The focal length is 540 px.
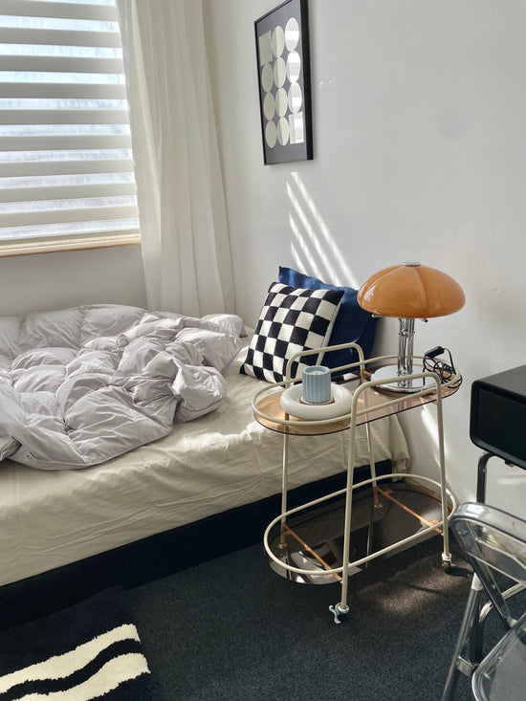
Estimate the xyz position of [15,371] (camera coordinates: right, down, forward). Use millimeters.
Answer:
(-1012, 86, 2219)

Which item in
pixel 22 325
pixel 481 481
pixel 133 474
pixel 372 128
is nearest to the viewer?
pixel 481 481

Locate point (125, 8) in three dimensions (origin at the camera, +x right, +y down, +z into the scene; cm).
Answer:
(-68, -170, 270)

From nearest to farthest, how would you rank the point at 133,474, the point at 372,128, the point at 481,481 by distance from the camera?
the point at 481,481
the point at 133,474
the point at 372,128

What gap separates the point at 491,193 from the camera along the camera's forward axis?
1550mm

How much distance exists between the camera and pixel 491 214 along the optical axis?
61.4 inches

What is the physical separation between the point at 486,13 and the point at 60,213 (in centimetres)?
226

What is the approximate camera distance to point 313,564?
5.42 feet

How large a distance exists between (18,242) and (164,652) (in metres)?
2.23

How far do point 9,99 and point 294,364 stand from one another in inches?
80.0

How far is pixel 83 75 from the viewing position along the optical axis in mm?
2834

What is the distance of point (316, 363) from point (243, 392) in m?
0.32

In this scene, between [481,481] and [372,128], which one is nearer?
[481,481]

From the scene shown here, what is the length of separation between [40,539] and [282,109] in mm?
1940

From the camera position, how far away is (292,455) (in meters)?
1.84

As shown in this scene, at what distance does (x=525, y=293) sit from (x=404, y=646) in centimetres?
101

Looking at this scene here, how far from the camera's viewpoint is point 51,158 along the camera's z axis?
2.87 meters

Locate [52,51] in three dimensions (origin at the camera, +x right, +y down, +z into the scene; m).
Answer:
(-1.08, -1.53, 2.77)

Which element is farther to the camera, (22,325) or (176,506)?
(22,325)

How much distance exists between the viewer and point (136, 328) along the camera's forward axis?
2.48 m

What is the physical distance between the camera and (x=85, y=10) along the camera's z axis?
2760 mm

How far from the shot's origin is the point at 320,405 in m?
1.49
